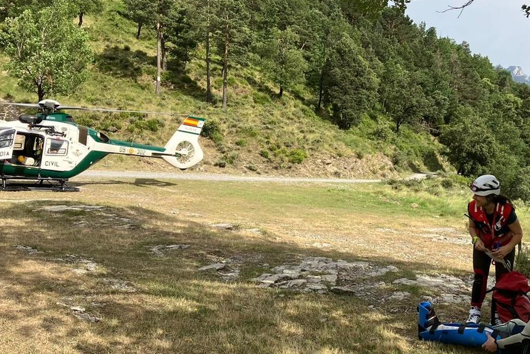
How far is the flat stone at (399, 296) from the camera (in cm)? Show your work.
Edges: (390, 295), (409, 296)
Real size ≈ 32.2 cm
Size in the image = √((409 - 390)² + (296 - 295)²) = 19 px
Focal length ≈ 400 px
Distance = focal length × real size / size in the image = 400 × 32.2 / 19 = 677.9 cm
